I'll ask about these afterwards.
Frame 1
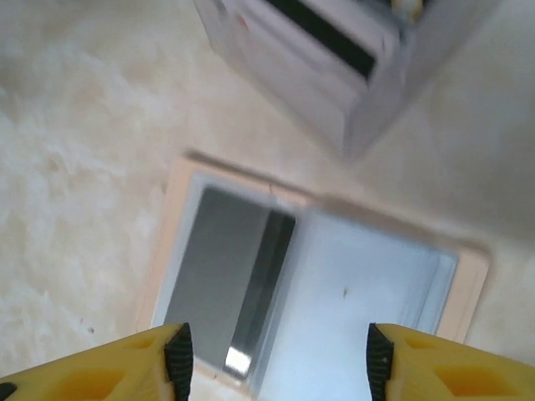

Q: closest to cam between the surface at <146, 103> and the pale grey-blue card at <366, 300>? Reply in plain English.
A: The nearer one is the pale grey-blue card at <366, 300>.
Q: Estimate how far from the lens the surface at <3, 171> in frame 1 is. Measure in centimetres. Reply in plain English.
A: Depth: 28 cm.
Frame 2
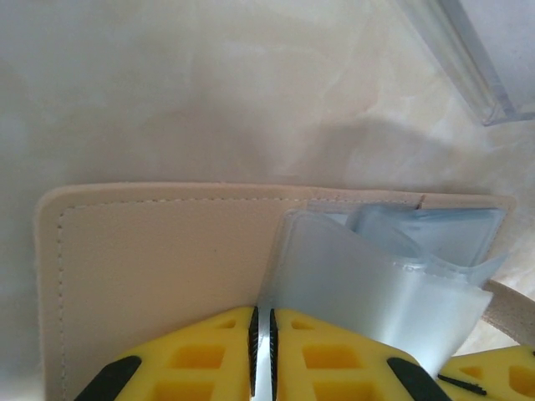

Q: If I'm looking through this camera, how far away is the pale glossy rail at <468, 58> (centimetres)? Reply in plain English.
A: 9 cm, roughly.
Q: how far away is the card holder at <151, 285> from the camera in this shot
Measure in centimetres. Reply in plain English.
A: It's about 8 cm away.
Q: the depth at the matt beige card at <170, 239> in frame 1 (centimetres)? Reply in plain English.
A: I'd estimate 21 cm.
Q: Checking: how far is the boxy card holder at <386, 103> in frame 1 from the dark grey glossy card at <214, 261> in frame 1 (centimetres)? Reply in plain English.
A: roughly 11 cm
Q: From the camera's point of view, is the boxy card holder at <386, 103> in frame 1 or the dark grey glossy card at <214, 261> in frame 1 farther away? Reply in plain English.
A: The dark grey glossy card, it's more distant.
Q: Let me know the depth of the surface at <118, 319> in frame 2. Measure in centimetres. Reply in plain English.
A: Estimated at 8 cm.
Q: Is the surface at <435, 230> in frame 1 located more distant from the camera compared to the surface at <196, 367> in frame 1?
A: No
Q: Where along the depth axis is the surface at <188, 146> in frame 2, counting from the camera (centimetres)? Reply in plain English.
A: It's 7 cm away.
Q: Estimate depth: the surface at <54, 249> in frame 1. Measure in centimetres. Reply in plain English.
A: Its depth is about 26 cm.
